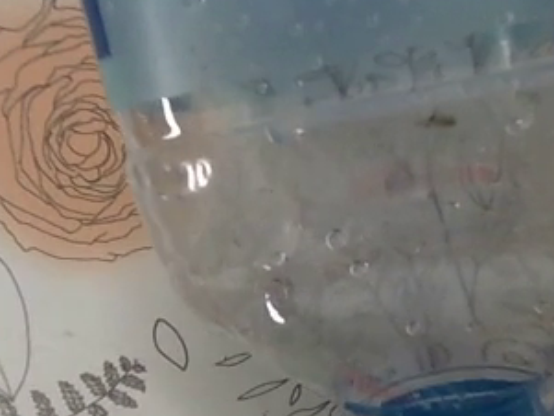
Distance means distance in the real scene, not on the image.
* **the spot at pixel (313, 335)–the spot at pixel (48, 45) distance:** 67 mm
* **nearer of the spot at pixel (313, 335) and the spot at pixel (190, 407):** the spot at pixel (313, 335)
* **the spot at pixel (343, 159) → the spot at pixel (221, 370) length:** 65 mm
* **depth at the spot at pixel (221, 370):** 122 mm
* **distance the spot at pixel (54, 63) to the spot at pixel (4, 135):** 14 mm
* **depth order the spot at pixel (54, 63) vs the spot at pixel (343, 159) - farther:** the spot at pixel (54, 63)
